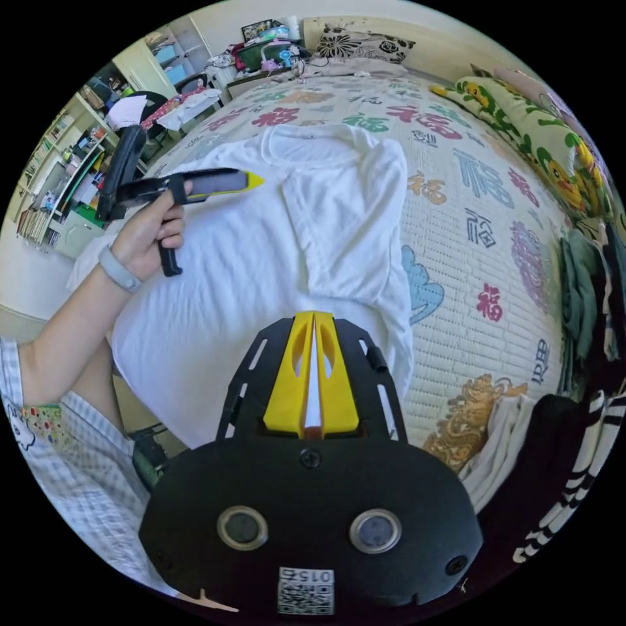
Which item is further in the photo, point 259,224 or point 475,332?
point 259,224

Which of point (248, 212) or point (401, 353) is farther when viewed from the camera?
point (248, 212)

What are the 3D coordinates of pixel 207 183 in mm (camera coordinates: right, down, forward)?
(-136, -169, 171)

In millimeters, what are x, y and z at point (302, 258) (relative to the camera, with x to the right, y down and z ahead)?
(-15, -71, 212)

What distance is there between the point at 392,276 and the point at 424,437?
0.189 metres

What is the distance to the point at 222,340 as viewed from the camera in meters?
0.211

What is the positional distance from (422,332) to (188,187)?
32.6 centimetres

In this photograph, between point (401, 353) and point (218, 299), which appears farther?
point (218, 299)

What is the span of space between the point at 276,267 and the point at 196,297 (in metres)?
0.124

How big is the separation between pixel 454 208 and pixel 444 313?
0.173 metres

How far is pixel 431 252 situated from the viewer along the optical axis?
0.642 ft

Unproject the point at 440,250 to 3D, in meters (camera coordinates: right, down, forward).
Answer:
(0.160, -0.087, 0.194)

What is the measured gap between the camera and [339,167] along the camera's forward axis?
22.9cm

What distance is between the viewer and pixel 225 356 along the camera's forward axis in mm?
207

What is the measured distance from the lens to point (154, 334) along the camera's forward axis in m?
0.231

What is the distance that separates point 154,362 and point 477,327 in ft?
1.517

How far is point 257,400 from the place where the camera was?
66mm

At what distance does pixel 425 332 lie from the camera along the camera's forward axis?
0.183 meters

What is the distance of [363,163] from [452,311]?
0.830 ft

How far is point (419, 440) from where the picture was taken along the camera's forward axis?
0.163m

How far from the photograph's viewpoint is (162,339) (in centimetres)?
22.7
